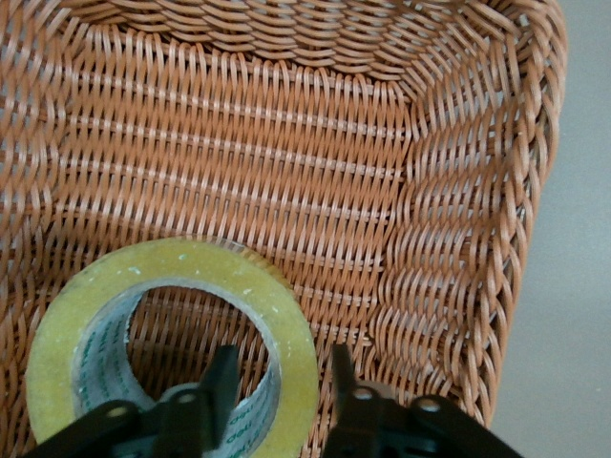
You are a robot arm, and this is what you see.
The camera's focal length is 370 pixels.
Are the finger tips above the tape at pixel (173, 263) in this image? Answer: no
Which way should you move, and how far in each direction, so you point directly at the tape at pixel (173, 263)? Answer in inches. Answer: 1.6 in left; 2.0 in up
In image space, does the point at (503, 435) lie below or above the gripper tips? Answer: below
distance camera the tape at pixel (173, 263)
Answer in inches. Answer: 5.5 in
